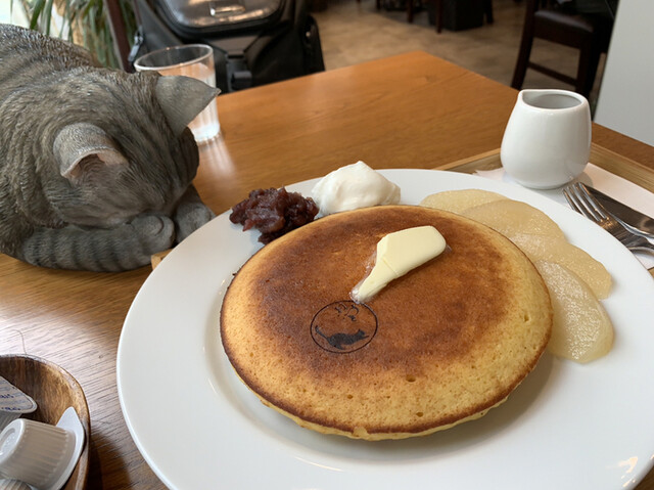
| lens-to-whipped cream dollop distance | 40.8 centimeters. |
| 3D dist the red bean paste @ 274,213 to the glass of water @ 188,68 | 20.6 centimeters. |
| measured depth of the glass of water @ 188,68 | 54.0 centimeters. |
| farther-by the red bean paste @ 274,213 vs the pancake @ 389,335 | 8.9 centimeters. |
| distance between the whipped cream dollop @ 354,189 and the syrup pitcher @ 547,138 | 12.6 centimeters. |
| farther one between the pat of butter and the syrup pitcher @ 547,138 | The syrup pitcher. |
